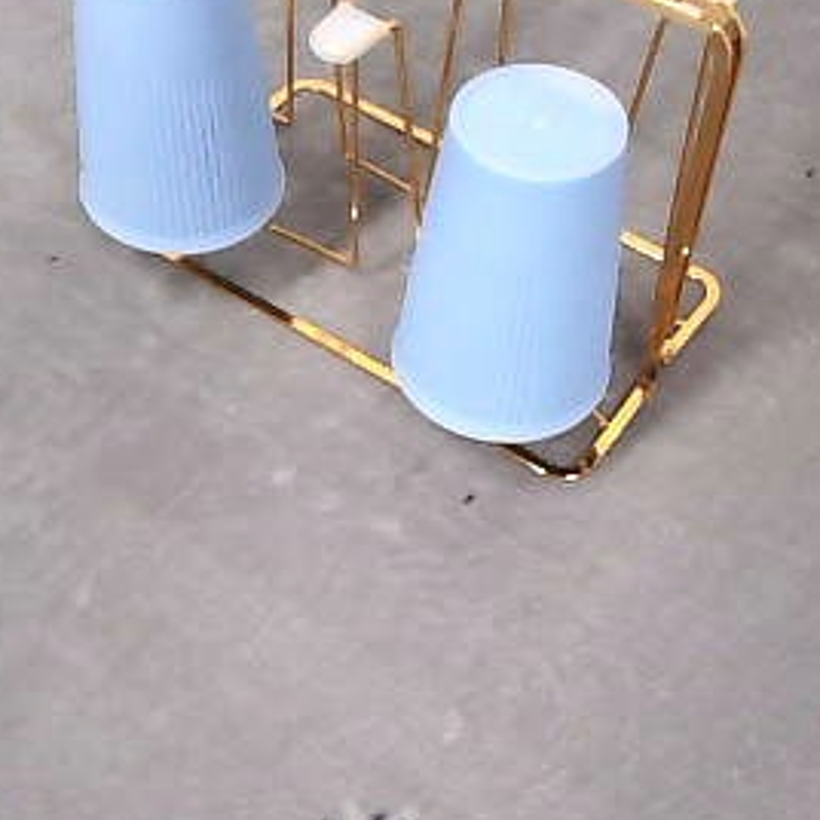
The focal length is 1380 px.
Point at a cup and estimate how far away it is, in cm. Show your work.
Location: (178, 142)
Edges: (79, 75), (262, 68)
Span in pixels = sqrt((262 - 79)**2 + (75 - 68)**2) = 183 px
True span ~ 6.4 cm
Depth = focal length * true span / span in pixels = 1380 * 6.4 / 183 = 48.3 cm
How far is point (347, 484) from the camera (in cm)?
53.4
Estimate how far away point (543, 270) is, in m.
0.433
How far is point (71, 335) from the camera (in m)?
0.570
